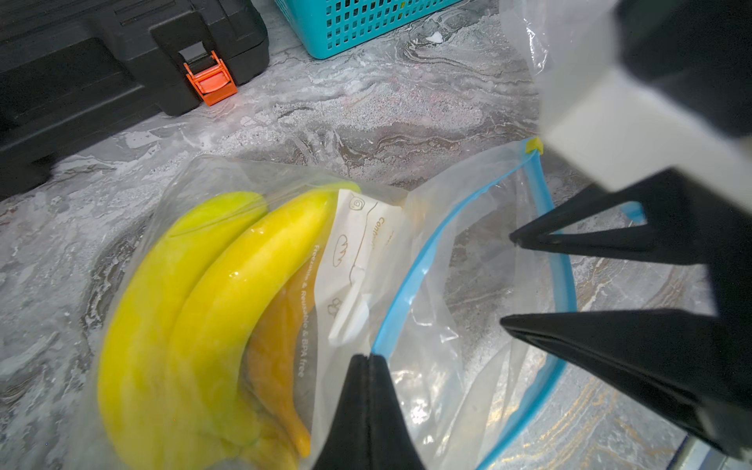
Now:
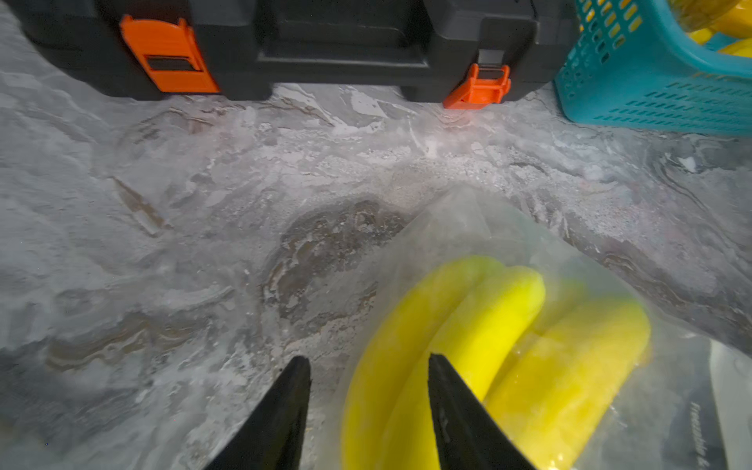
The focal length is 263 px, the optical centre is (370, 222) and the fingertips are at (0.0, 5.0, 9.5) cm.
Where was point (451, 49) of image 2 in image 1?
[142, 65]
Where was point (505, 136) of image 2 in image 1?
[268, 99]
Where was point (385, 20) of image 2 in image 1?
[103, 70]
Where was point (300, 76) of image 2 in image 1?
[43, 147]
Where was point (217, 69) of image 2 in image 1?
out of view
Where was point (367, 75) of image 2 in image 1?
[101, 118]
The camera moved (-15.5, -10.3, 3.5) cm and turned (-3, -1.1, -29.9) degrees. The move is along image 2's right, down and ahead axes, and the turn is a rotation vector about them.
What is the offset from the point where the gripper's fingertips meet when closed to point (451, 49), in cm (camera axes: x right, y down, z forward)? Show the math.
In image 1: (142, 65)
Lens distortion: small
Without the rotation = (142, 65) rotated by (3, 1.1, 29.9) degrees = (255, -48)
Parallax in x = 255 - 451 = -196 px
Pixels from centre = 255 - 370 = -115 px
Depth = (focal length × move right - pixels from centre × move ahead) / parallax = (263 × (-15.5) - (-115) × 3.5) / (-196) = (-4076.5 - (-402.5)) / (-196) = -3674 / (-196) = 18.7 cm
Right of the camera ≈ 5.7 cm
Down from the camera ≈ -11.4 cm
Offset = (right, down, depth) - fingertips = (5.7, -11.4, 18.7) - (0.0, 5.0, 9.5) = (5.7, -16.4, 9.2) cm
Is that point where the fingertips would close? no
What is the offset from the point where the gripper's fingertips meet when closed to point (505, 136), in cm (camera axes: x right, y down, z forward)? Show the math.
In image 1: (268, 99)
Lens distortion: small
Without the rotation = (268, 99) rotated by (3, 1.1, 29.9) degrees = (351, 48)
Parallax in x = 351 - 505 = -154 px
Pixels from centre = 351 - 370 = -19 px
Depth = (focal length × move right - pixels from centre × move ahead) / parallax = (263 × (-15.5) - (-19) × 3.5) / (-154) = (-4076.5 - (-66.5)) / (-154) = -4010 / (-154) = 26.0 cm
Right of the camera ≈ 13.4 cm
Down from the camera ≈ -8.0 cm
Offset = (right, down, depth) - fingertips = (13.4, -8.0, 26.0) - (0.0, 5.0, 9.5) = (13.4, -13.0, 16.5) cm
Is that point where the fingertips would close? no
